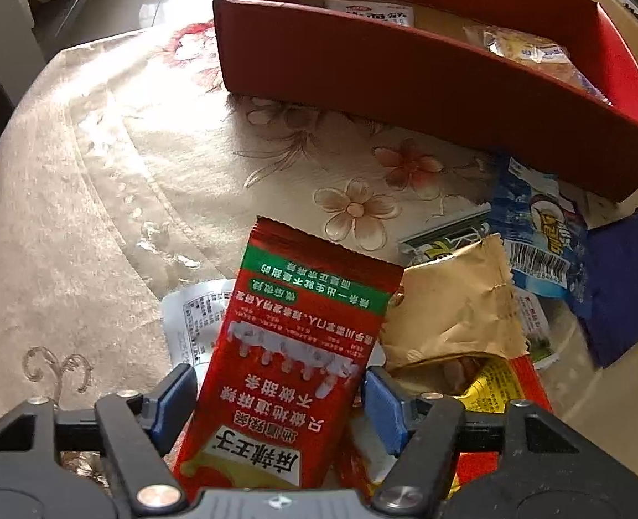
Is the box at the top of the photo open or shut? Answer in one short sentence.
The box is open.
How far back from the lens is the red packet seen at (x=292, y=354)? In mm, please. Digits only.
140
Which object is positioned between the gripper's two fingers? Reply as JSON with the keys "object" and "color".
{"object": "snack packet", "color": "red"}
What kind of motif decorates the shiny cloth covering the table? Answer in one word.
Floral
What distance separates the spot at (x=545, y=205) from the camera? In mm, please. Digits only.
203
